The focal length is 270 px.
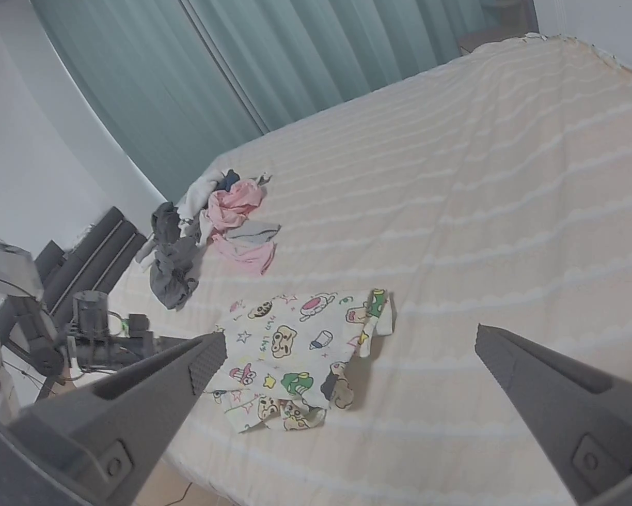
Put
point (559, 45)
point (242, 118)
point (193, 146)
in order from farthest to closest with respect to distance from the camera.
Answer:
point (193, 146)
point (242, 118)
point (559, 45)

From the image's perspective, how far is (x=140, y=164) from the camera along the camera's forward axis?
7.724 ft

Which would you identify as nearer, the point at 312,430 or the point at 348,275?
the point at 312,430

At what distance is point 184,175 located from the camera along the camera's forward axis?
2.318 m

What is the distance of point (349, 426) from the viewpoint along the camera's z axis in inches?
12.40

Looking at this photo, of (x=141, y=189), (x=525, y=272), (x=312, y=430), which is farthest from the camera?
(x=141, y=189)

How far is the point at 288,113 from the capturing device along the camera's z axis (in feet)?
5.323

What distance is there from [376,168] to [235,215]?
1.434ft

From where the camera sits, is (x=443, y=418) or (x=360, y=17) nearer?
(x=443, y=418)

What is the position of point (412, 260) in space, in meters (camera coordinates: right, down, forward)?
(0.158, 0.016, 0.423)

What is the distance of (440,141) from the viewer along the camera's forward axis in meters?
0.576

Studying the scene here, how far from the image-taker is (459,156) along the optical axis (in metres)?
0.503

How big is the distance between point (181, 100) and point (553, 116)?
7.211 ft

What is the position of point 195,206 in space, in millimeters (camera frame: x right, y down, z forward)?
(-409, -145, 863)

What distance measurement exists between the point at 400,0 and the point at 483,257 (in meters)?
1.417

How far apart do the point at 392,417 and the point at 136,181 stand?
3.026 metres

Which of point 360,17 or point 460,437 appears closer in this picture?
point 460,437

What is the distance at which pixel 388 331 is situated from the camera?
0.362 metres

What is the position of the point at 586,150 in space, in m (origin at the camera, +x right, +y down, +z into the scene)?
(0.401, -0.133, 0.257)

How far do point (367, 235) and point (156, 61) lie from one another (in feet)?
6.811

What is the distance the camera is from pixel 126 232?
234.6 cm

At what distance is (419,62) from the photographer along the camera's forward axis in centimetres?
117.3

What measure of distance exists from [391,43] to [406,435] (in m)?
1.610
